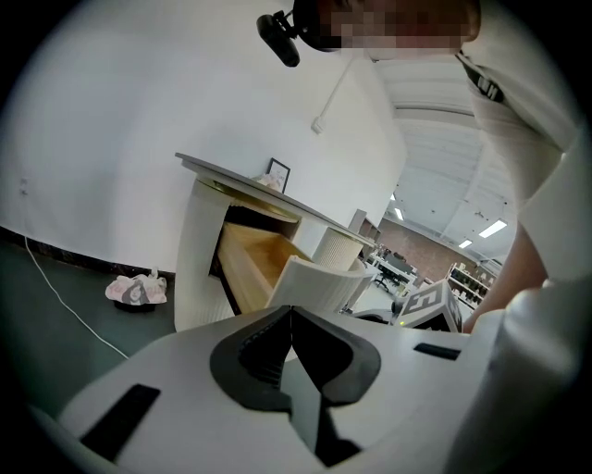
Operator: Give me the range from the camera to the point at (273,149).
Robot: 30.0in.
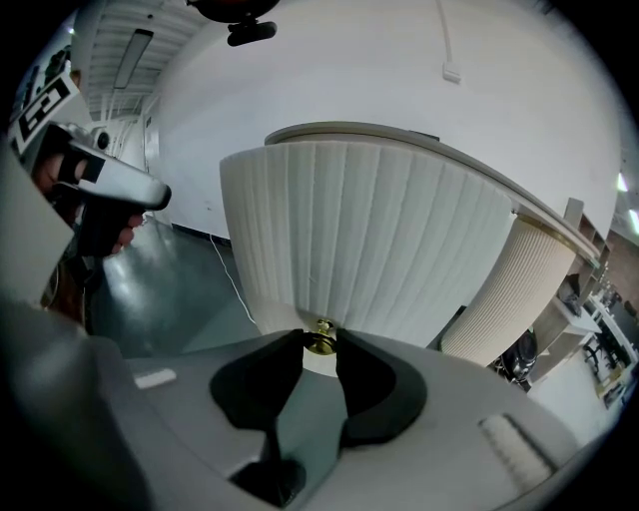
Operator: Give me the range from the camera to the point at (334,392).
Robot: 19.2in.
